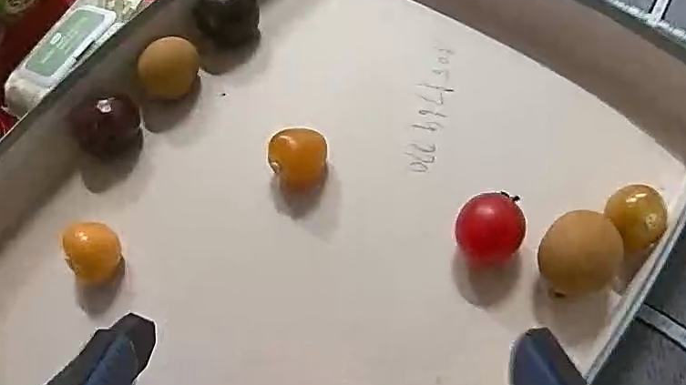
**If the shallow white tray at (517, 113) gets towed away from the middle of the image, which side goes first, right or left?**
Right

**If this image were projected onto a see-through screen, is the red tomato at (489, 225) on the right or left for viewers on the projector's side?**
Right

